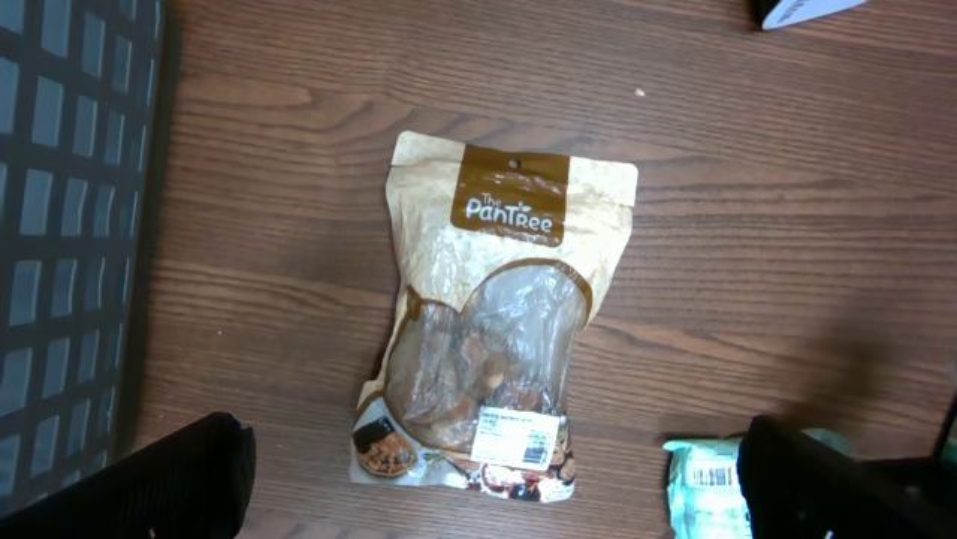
### gap between jaw tips and the brown snack bag near (513,219)?
21.4 centimetres

### How far apart sideways are the gripper tips and the teal packet near (706,500), and in what direction?
Right by 14.6 centimetres

### Check the distance from my fingertips to the white label near (516,434).
21.1 centimetres

### Along the direction of approach, how far does the teal packet near (706,500) lie ahead of the tips?
14.6 centimetres

